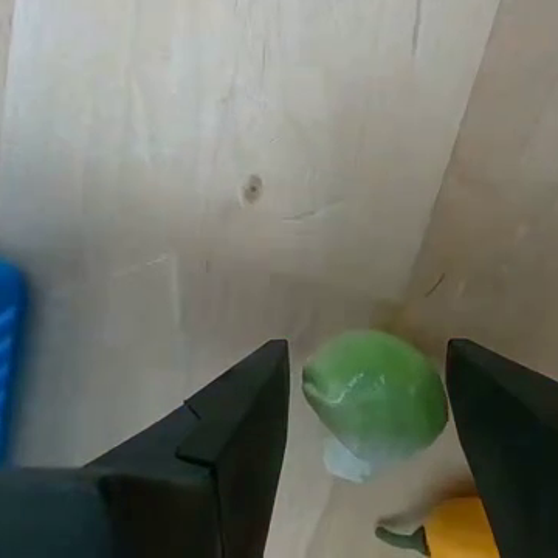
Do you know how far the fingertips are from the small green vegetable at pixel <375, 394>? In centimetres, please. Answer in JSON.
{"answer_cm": 1.8}
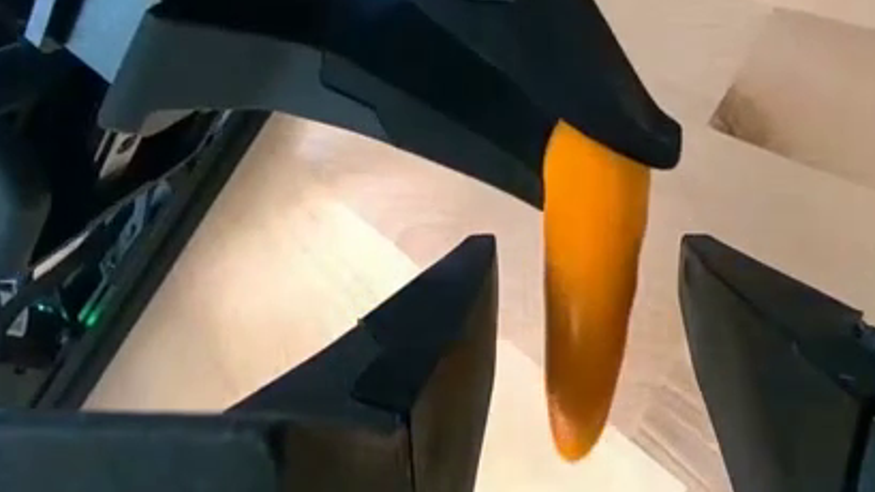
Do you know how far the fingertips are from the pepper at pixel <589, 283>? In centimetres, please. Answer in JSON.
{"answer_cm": 1.0}
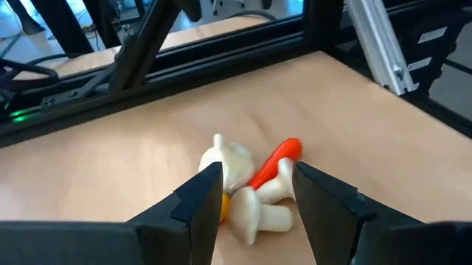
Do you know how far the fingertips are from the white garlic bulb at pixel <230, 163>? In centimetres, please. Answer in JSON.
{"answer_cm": 3.8}
